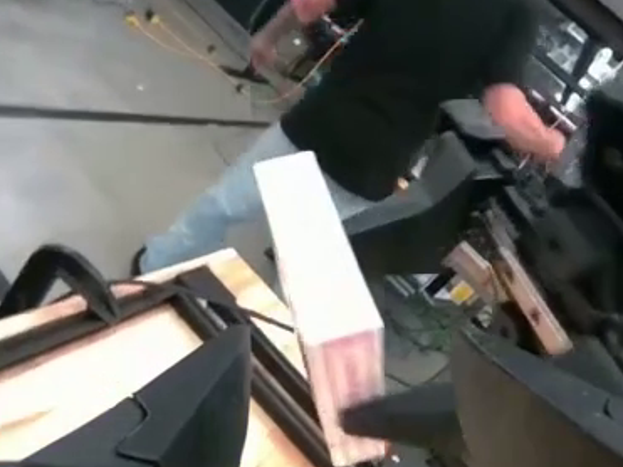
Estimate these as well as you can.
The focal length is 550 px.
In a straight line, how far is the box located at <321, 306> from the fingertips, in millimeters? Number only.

34

